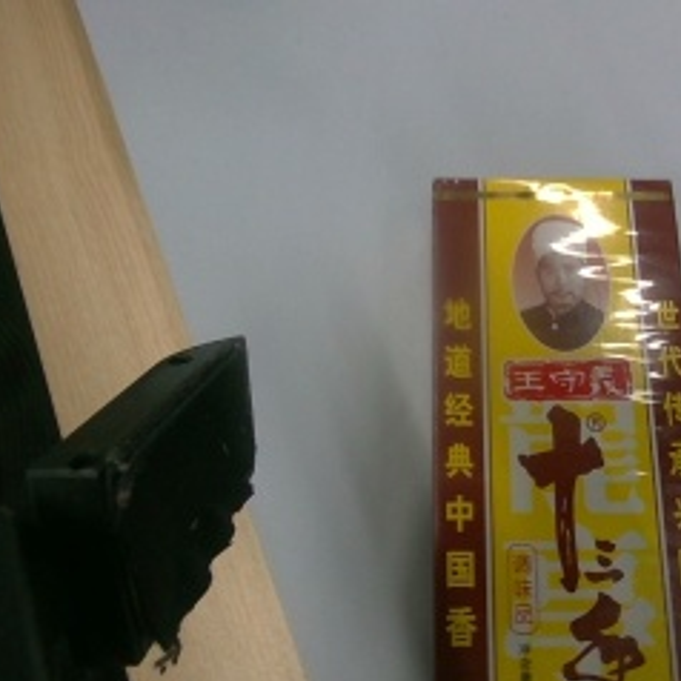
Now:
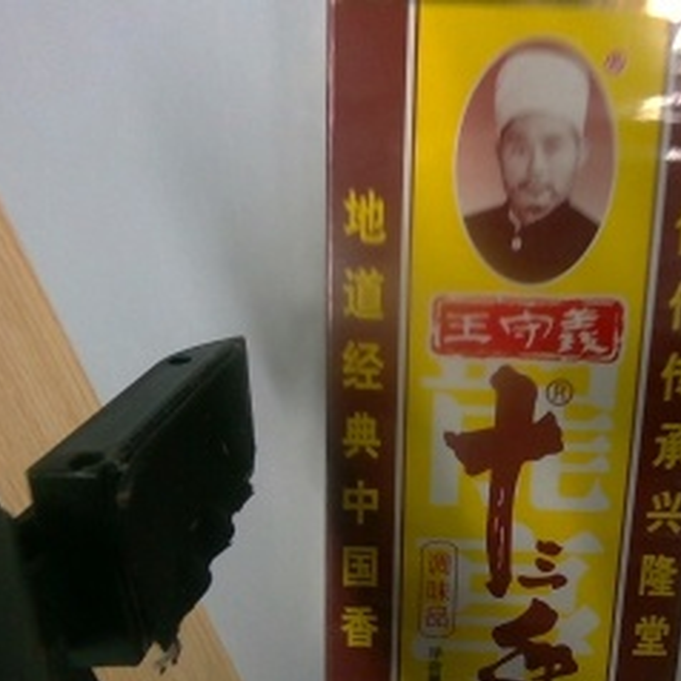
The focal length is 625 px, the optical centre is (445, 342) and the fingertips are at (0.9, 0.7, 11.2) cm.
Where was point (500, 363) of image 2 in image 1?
[552, 404]
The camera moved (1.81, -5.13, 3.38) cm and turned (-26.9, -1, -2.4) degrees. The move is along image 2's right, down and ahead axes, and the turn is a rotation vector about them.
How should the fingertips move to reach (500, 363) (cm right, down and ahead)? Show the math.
Same point in image 1: (552, 404)
Lens distortion: small
Corrected for the turn = (552, 404) rotated by (26.9, 1, 2.4) degrees = (575, 104)
Shift in y = 104 - 363 = -259 px
Pixels from centre = 104 - 342 = -238 px
Depth = (focal length × move down - pixels from centre × move ahead) / shift = (625 × (-5.13) - (-238) × 3.38) / (-259) = (-3206.25 - (-804.44)) / (-259) = -2401.81 / (-259) = 9.3 cm
Right of the camera = (x - centre x) × depth / focal length = (500 - 445) × 9.3 / 625 = 0.8 cm
Down from the camera = (y - centre y) × depth / focal length = (363 - 342) × 9.3 / 625 = 0.3 cm
Offset = (right, down, depth) - fingertips = (0.8, 0.3, 9.3) - (0.9, 0.7, 11.2) = (-0.1, -0.4, -1.9) cm
Is that point where the fingertips would close? yes
